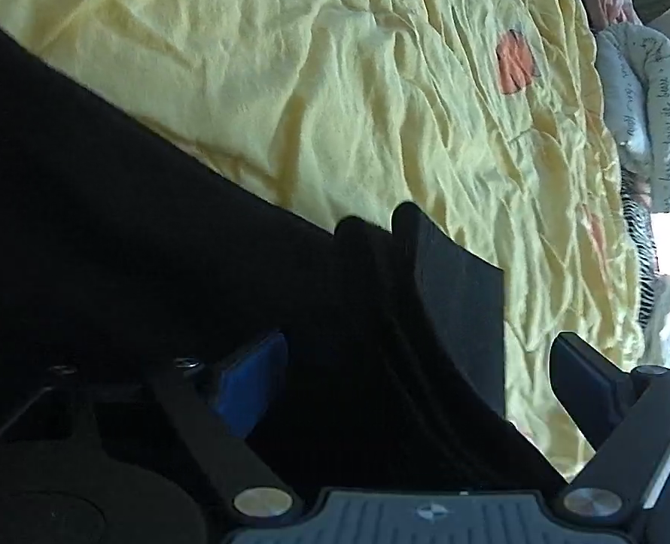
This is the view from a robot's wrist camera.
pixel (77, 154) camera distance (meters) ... 0.128
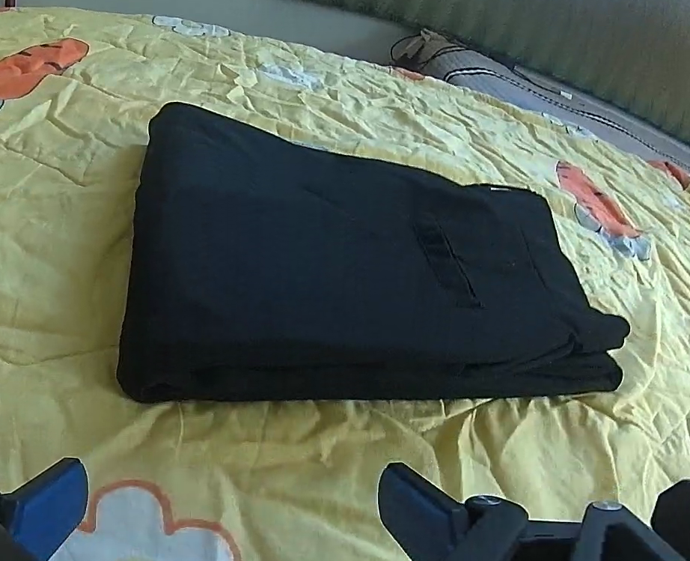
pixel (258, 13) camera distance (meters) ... 1.363
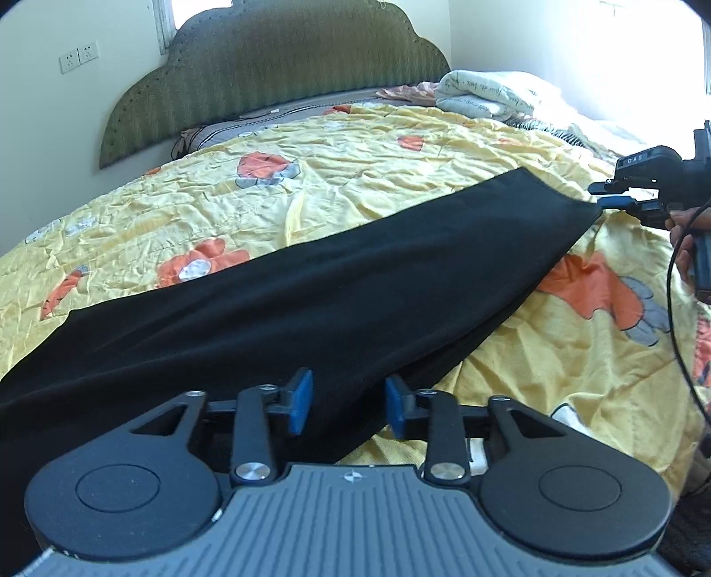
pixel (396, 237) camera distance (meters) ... 0.278
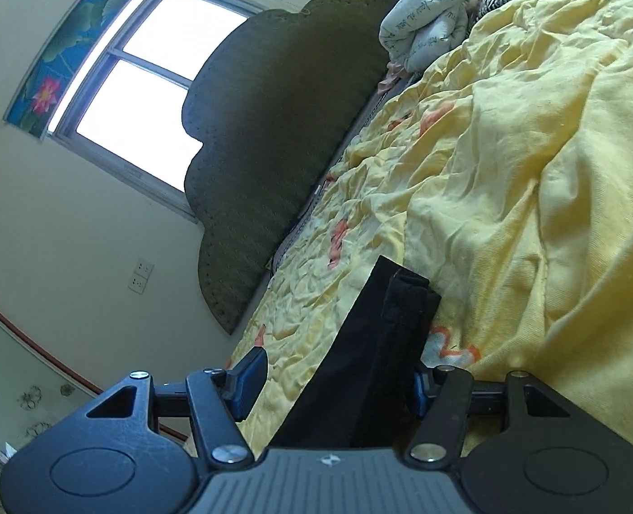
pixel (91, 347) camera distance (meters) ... 1.538
